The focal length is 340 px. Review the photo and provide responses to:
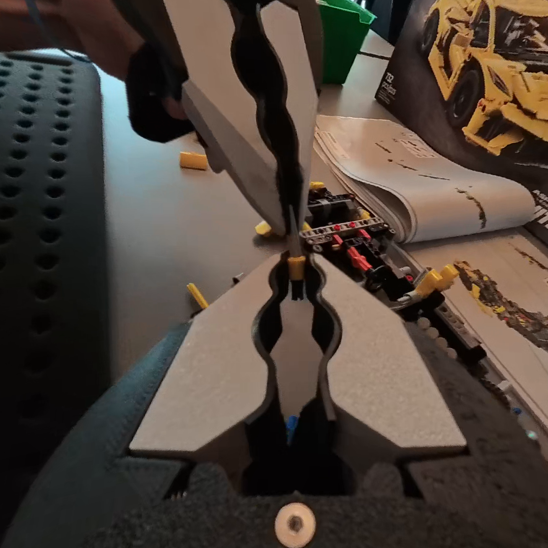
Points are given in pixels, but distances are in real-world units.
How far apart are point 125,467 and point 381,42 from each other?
43.43 inches

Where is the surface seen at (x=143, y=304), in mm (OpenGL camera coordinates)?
(-81, -21, -220)

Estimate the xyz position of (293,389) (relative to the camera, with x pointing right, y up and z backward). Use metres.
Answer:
(0.013, -0.071, -0.198)

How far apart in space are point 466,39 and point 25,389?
58.1 cm

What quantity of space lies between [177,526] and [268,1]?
19.5cm

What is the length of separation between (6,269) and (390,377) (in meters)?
0.208

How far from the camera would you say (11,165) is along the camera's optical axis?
251mm

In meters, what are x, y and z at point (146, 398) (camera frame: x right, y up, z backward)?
(-0.027, -0.028, -0.075)

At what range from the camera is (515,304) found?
0.958 feet

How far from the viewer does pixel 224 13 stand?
0.140 m

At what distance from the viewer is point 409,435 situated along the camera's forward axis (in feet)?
0.204

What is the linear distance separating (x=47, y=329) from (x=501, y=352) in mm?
302

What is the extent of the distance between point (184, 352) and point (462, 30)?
0.562 meters

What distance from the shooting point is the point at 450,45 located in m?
0.461

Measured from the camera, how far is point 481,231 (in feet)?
1.148

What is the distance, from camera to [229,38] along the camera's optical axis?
5.47 inches

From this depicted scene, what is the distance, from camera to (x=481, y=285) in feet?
0.978

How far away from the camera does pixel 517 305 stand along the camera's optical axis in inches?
11.48
